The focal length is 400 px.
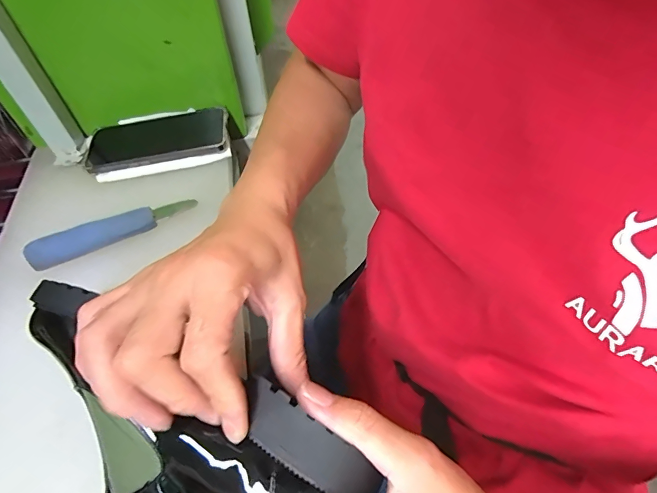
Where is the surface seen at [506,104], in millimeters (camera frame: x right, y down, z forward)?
(88, -70, 198)

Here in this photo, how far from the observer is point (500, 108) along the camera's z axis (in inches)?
7.94

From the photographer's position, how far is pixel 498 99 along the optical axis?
201 mm

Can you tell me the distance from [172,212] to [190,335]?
0.24 m

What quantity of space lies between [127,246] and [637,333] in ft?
1.30

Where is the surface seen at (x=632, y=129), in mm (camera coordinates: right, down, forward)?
(116, -45, 153)

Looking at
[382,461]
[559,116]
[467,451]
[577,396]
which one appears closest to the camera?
[559,116]

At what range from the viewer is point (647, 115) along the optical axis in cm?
14.7

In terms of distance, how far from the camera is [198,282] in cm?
20.8

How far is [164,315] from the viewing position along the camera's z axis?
201 mm

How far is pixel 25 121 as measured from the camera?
0.46 metres

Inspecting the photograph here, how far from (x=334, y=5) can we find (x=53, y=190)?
354mm

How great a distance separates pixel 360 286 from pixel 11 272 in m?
0.36

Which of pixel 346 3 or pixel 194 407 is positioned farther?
pixel 346 3

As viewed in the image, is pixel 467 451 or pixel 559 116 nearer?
pixel 559 116

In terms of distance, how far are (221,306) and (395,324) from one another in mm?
150

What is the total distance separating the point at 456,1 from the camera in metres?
0.21

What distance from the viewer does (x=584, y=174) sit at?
173 mm

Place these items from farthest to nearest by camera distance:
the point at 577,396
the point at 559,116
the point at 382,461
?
1. the point at 577,396
2. the point at 382,461
3. the point at 559,116

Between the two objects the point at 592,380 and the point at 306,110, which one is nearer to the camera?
the point at 592,380

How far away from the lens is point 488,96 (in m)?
0.21

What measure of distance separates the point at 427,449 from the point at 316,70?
1.155 ft

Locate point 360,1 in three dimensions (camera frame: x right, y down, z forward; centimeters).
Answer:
(2.3, -17.9, 29.4)
